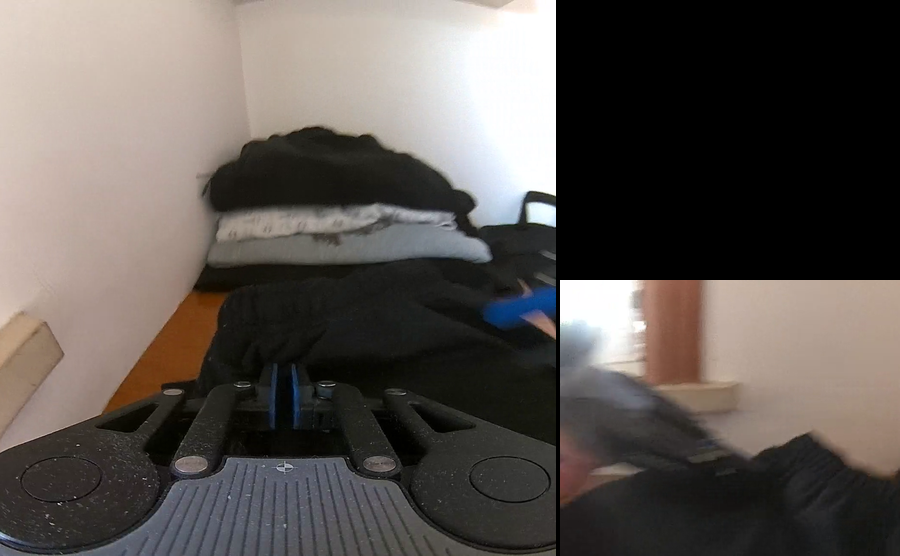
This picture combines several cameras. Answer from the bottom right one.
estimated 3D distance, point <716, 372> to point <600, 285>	30 centimetres.
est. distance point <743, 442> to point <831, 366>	14 centimetres.
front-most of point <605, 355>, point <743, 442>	Point <743, 442>.
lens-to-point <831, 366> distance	41 centimetres.
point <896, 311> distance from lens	38 centimetres.
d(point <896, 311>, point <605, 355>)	44 centimetres.
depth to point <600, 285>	56 centimetres.
